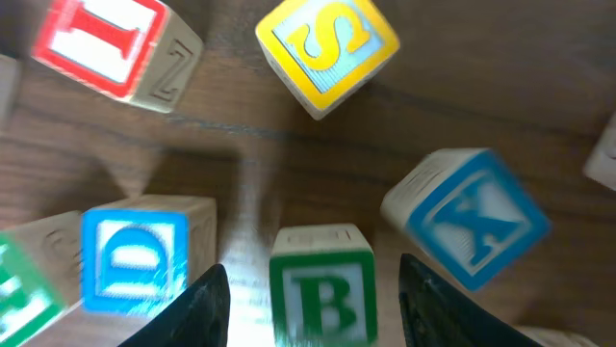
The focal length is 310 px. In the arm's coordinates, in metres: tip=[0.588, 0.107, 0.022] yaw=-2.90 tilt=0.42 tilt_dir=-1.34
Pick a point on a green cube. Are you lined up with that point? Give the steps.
Green cube: at (321, 261)
Spot straight below the gripper: (304, 287)
Offset right in the image ≈ 0.005 m
Offset up in the image ≈ 0.009 m
Image right, in the arm's axes = (cos(yaw), sin(yaw)) = (cos(-2.90), sin(-2.90)) = (-0.971, -0.239)
Image up, in the arm's axes = (-sin(yaw), cos(yaw)) = (0.239, -0.971)
Move = offset right × image right + offset up × image up = 0.005 × (-0.971, -0.239) + 0.009 × (0.239, -0.971) = (-0.003, -0.010) m
Target = tip + move = (0.588, 0.107) + (-0.003, -0.010) = (0.585, 0.097) m
Length of the move = √((-0.003)² + (-0.010)²) = 0.010 m
Lined up (within 0.02 m)? 0.010 < 0.02, so yes
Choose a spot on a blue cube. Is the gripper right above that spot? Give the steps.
Blue cube: at (460, 206)
Spot straight below the gripper: (304, 287)
Offset right in the image ≈ 0.044 m
Offset up in the image ≈ 0.025 m
Image right, in the arm's axes = (cos(yaw), sin(yaw)) = (cos(-2.90), sin(-2.90)) = (-0.971, -0.239)
Image up, in the arm's axes = (-sin(yaw), cos(yaw)) = (0.239, -0.971)
Move = offset right × image right + offset up × image up = 0.044 × (-0.971, -0.239) + 0.025 × (0.239, -0.971) = (-0.037, -0.035) m
Target = tip + move = (0.588, 0.107) + (-0.037, -0.035) = (0.551, 0.072) m
Length of the move = √((-0.037)² + (-0.035)²) = 0.051 m
Lined up (within 0.02 m)? 0.051 ≥ 0.02, so no
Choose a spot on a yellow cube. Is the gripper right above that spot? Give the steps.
Yellow cube: at (328, 39)
Spot straight below the gripper: (304, 287)
Offset right in the image ≈ 0.006 m
Offset up in the image ≈ 0.071 m
Image right, in the arm's axes = (cos(yaw), sin(yaw)) = (cos(-2.90), sin(-2.90)) = (-0.971, -0.239)
Image up, in the arm's axes = (-sin(yaw), cos(yaw)) = (0.239, -0.971)
Move = offset right × image right + offset up × image up = 0.006 × (-0.971, -0.239) + 0.071 × (0.239, -0.971) = (0.011, -0.070) m
Target = tip + move = (0.588, 0.107) + (0.011, -0.070) = (0.599, 0.037) m
Length of the move = √(0.011² + (-0.070)²) = 0.071 m
Lined up (within 0.02 m)? 0.071 ≥ 0.02, so no
